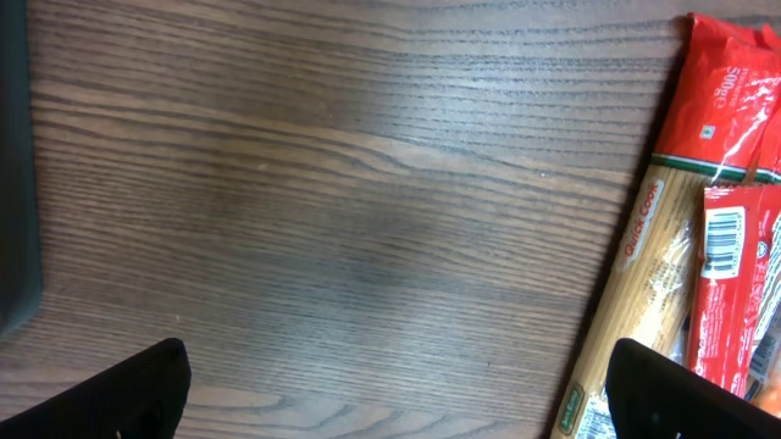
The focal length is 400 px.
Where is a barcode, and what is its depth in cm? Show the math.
Location: (725, 220)
Opposite edges: (721, 278), (726, 207)
Span in the image = √((726 - 721)² + (278 - 207)²) = 71 px
Physical span ≈ 3.3 cm
Distance from the camera = focal length · physical span / span in the image = 400 · 3.3 / 71 = 18.6 cm
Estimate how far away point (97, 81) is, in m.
0.19
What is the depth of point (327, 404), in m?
0.24
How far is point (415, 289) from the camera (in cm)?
22.5
